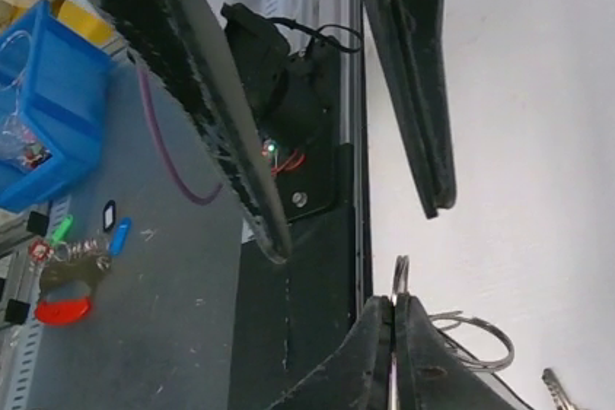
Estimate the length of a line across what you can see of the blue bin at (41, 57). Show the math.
Real size ≈ 26.2 cm
Edges: (15, 210), (57, 20)
Size in pixels = √((57 − 15)² + (210 − 20)²) = 195 px
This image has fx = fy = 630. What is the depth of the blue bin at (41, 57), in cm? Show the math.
Depth = focal length × real size / size in pixels = 630 × 26.2 / 195 = 84.6 cm
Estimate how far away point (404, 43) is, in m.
0.128
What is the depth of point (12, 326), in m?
0.793
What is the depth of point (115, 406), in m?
0.631
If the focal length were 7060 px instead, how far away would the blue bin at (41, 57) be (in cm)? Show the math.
Depth = focal length × real size / size in pixels = 7060 × 26.2 / 195 = 948.6 cm
